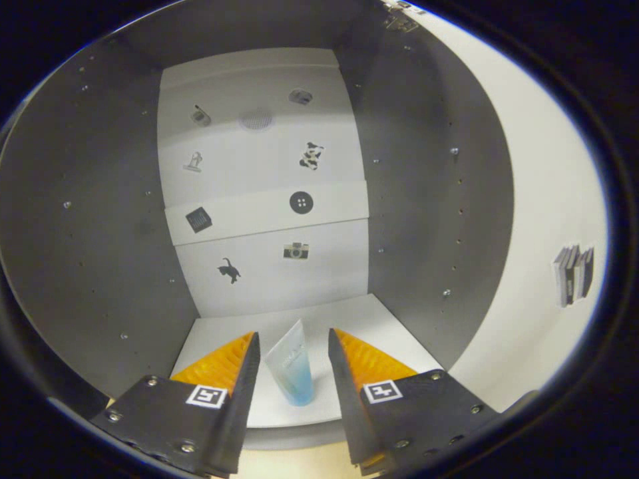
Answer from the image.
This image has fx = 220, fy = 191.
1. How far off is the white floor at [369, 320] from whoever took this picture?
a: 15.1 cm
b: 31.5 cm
b
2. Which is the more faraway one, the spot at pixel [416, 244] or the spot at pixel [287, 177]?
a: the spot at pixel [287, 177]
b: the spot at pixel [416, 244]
a
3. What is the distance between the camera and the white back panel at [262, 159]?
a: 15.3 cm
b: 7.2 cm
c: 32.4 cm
c
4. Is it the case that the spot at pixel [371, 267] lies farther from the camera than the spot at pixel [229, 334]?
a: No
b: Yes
b
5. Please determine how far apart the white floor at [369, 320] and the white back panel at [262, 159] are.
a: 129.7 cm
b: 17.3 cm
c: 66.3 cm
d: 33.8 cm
d
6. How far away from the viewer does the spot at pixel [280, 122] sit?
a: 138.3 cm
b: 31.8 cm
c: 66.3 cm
b
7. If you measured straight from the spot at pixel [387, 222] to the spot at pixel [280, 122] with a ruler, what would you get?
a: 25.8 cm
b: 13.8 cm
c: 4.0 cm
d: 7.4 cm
a
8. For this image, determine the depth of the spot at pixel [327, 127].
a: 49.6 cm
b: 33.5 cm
b
